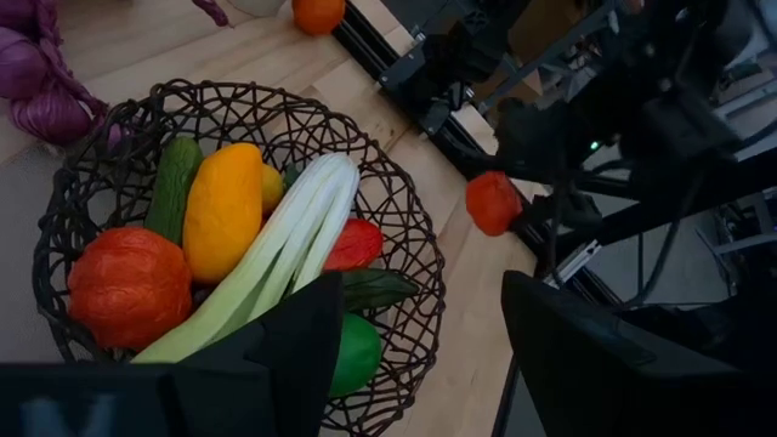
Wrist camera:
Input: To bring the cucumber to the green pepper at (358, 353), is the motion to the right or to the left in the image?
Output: Right
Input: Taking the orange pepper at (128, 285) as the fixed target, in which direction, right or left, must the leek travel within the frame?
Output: Left
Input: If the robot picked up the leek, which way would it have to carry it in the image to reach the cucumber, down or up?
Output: Up
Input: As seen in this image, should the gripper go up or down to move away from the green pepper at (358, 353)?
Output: Up
